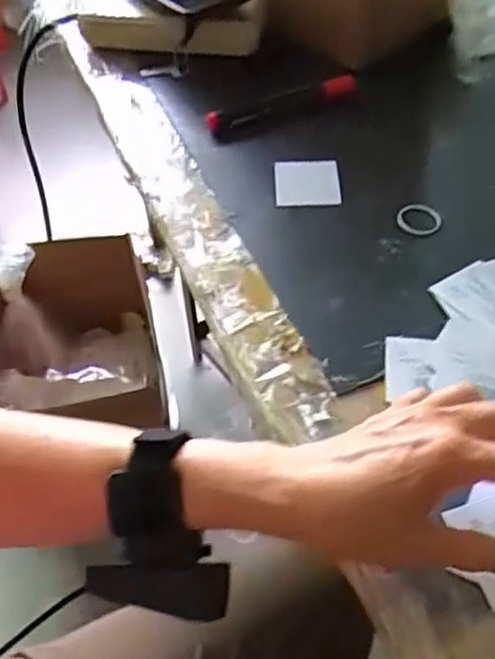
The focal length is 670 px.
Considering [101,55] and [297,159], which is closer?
[297,159]

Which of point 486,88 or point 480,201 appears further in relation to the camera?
point 486,88

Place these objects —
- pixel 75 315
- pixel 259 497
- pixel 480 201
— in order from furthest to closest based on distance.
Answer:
pixel 75 315, pixel 480 201, pixel 259 497

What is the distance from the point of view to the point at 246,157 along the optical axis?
58.7 cm

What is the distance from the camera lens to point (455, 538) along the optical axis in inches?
12.29

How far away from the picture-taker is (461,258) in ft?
1.613

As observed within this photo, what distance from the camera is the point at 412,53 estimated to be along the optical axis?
0.718 m

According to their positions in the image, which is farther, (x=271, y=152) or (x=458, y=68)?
(x=458, y=68)

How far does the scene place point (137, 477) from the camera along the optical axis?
1.025 ft

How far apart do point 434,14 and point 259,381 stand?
0.472m

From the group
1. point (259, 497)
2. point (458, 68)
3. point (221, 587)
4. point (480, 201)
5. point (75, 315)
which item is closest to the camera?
point (259, 497)

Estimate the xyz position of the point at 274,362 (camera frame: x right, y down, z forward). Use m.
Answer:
(0.018, 0.022, 0.439)

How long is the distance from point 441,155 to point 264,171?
0.149 metres

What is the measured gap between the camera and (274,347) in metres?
0.448

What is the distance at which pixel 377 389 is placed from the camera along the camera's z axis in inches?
16.56

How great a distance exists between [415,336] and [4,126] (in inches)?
83.81

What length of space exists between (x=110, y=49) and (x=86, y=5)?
9.0cm

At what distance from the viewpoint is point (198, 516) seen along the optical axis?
309 millimetres

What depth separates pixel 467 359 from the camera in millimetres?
427

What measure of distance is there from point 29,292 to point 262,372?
68.8 centimetres

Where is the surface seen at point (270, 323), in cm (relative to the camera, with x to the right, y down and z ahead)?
(1.6, -0.4, 46.3)

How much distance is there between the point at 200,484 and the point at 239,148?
1.222 feet

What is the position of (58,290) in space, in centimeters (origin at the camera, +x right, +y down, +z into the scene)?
(-28.9, -5.8, 102.9)
